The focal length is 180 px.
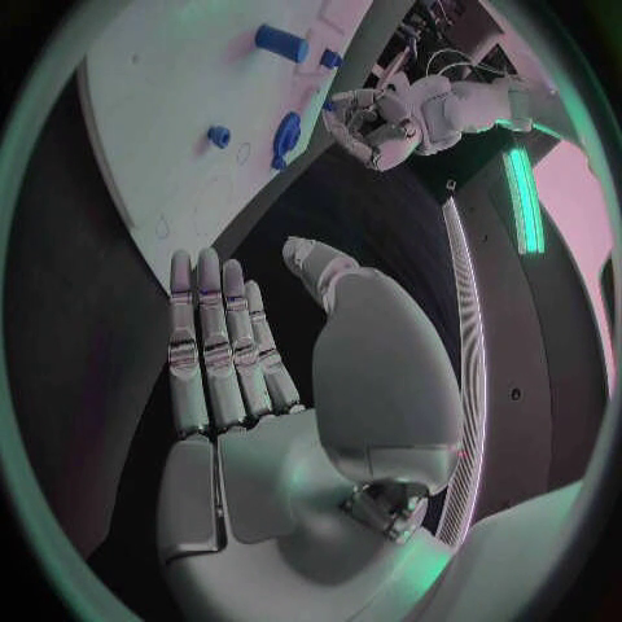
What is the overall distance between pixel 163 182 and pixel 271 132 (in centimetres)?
16.6

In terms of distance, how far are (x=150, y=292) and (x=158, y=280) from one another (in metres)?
0.014

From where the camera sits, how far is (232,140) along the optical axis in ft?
0.443

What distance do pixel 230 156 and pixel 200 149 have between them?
50 mm

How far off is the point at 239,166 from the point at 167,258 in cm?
12.1

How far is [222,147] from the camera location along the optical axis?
4.00 inches

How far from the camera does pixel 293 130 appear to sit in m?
0.210

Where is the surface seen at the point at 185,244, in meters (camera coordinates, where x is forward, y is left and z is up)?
(0.162, 0.136, 0.060)

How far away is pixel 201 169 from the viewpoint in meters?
0.122

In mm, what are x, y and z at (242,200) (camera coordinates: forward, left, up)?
(240, 100, 138)

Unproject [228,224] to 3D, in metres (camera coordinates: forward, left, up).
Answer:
(0.249, 0.124, 0.110)

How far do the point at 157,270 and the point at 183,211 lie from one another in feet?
0.173

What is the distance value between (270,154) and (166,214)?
0.612 ft

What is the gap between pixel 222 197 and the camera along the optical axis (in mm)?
183

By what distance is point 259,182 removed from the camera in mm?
257

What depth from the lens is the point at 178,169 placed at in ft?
0.316

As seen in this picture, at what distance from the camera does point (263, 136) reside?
18.0 cm

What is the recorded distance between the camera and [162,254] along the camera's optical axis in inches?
5.14
